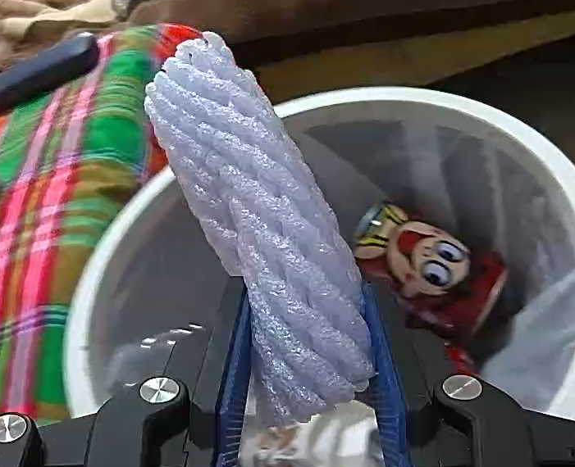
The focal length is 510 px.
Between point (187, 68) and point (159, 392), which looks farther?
point (187, 68)

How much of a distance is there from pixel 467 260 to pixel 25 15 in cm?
106.4

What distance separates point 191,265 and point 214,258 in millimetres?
16

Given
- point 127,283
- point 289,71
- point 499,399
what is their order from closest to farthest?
point 499,399 < point 127,283 < point 289,71

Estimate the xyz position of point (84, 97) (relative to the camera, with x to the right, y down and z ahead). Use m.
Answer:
(-0.177, -0.114, 0.400)

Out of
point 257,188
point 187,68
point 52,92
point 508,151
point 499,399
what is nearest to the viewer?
point 499,399

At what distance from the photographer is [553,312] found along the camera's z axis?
19.9cm

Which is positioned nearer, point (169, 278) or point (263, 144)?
point (263, 144)

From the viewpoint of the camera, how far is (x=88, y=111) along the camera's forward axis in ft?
1.25

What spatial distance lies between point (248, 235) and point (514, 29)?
0.74m

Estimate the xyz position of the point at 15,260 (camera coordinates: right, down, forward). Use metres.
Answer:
(-0.164, 0.020, 0.274)

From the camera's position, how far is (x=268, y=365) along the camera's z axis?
101mm

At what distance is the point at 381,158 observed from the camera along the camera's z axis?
0.29 metres

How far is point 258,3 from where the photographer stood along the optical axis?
626 millimetres

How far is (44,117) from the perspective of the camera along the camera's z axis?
0.40 meters

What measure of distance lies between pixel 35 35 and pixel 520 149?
872 millimetres

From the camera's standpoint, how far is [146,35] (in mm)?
490

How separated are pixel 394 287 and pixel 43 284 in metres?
0.19

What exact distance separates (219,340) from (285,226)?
0.089ft

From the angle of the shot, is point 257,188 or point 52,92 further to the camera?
point 52,92

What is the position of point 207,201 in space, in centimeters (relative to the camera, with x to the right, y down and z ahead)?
(-2.0, -0.8, 12.4)

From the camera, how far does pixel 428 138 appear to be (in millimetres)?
266

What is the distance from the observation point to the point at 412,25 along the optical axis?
65.8 cm
